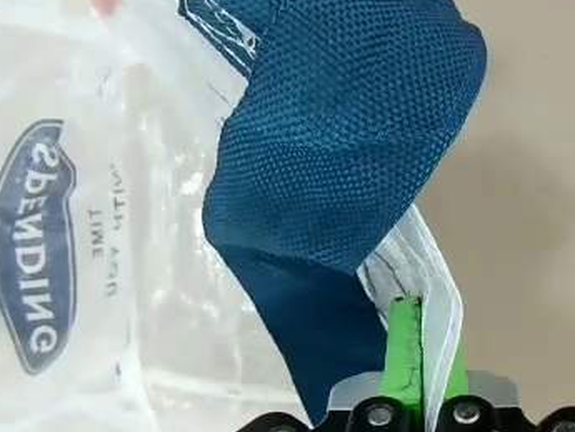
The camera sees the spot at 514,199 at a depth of 33.0 centimetres.
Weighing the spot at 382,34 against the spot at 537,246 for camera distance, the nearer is the spot at 382,34.
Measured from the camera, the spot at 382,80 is 10.8 centimetres away.
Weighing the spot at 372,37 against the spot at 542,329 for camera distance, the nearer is the spot at 372,37.
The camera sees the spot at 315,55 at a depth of 10.8 centimetres.
